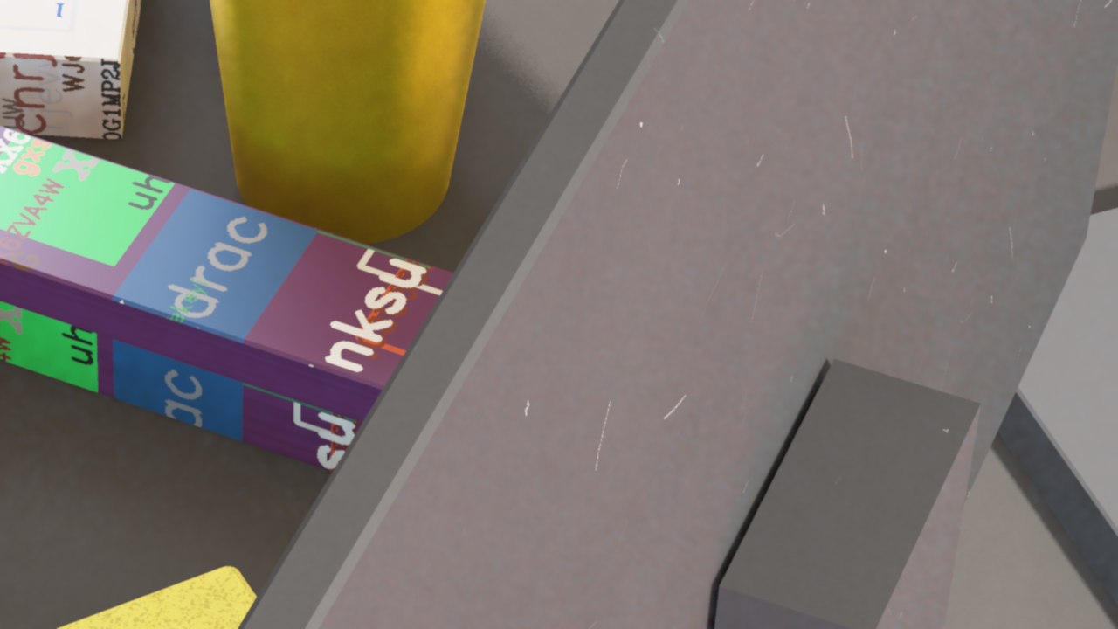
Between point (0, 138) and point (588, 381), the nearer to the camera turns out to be point (588, 381).
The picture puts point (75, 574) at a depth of 1077 millimeters.
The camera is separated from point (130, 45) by 1200 millimeters.
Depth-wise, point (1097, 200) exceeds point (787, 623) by 490 millimeters.
